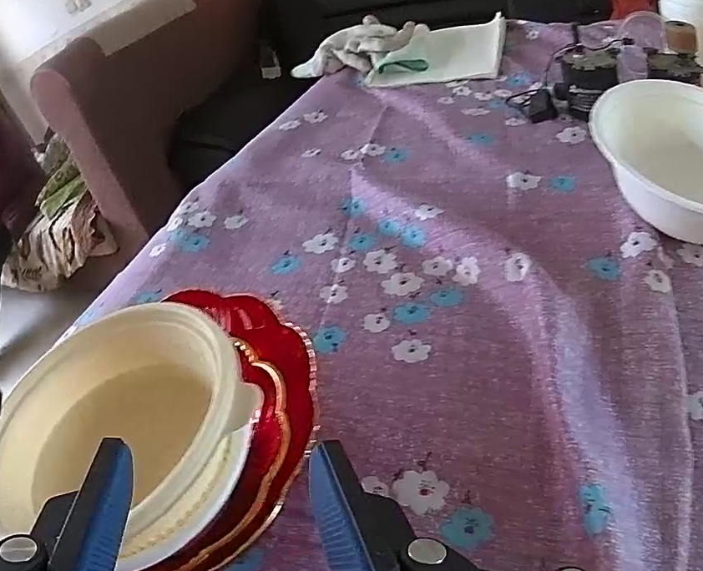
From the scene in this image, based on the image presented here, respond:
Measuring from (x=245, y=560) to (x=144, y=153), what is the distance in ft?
4.619

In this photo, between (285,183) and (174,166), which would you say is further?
(174,166)

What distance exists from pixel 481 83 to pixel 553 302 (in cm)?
37.3

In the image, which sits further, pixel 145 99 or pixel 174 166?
pixel 174 166

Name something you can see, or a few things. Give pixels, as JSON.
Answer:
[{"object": "white bowl", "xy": [685, 168]}]

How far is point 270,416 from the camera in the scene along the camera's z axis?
24.1cm

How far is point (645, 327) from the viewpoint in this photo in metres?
0.257

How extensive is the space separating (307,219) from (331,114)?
0.715ft

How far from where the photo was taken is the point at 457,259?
0.338m

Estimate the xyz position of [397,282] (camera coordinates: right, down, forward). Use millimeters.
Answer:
(31, -2, 343)

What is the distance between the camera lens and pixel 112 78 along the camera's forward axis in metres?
1.235

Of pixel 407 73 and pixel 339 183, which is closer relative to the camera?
pixel 339 183

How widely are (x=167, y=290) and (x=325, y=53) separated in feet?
1.497

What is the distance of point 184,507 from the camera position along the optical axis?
6.83 inches

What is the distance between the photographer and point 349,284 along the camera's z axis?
0.355 metres

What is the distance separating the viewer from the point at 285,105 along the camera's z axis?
1.493 metres

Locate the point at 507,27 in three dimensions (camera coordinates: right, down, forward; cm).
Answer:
(24.4, -36.3, 65.0)

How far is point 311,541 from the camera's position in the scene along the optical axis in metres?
0.219
